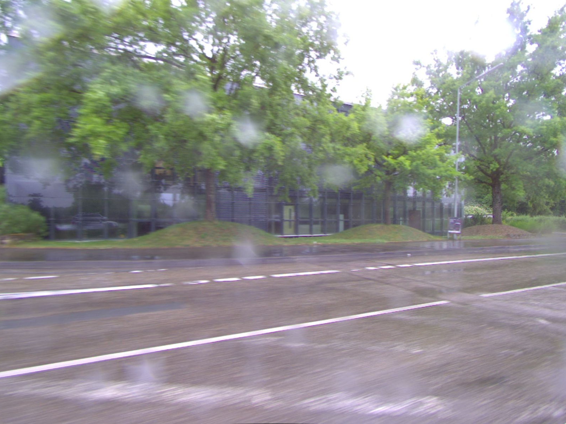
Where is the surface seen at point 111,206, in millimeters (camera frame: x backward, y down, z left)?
(-20071, -291, 9965)

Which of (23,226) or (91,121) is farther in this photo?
(23,226)

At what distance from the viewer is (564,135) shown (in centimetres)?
2045

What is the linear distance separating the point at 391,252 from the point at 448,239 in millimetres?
9230

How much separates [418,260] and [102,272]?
884cm

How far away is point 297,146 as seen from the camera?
15.6 meters

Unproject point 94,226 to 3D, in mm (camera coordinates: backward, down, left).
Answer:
(-19695, 786, 10758)

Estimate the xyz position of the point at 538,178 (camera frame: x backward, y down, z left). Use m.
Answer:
(-27.20, -2.44, -19.64)

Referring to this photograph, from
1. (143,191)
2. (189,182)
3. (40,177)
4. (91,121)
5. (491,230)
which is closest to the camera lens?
(91,121)

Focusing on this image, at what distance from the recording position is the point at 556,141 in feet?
66.2

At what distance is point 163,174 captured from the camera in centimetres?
2154

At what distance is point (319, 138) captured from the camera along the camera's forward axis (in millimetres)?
14255

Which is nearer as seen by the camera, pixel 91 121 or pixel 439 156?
pixel 91 121

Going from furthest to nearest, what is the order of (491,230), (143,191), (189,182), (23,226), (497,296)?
(491,230) > (189,182) > (143,191) > (23,226) > (497,296)

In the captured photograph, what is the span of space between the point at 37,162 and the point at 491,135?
29825mm

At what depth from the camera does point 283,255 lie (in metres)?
10.8

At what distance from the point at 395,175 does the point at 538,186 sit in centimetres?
1656

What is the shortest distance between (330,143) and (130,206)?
1297 centimetres

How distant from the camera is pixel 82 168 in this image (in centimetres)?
1935

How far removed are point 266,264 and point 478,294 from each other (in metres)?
5.05

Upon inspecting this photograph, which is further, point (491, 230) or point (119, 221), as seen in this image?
point (491, 230)

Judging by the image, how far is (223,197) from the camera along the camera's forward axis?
929 inches

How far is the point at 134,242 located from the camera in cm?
1271
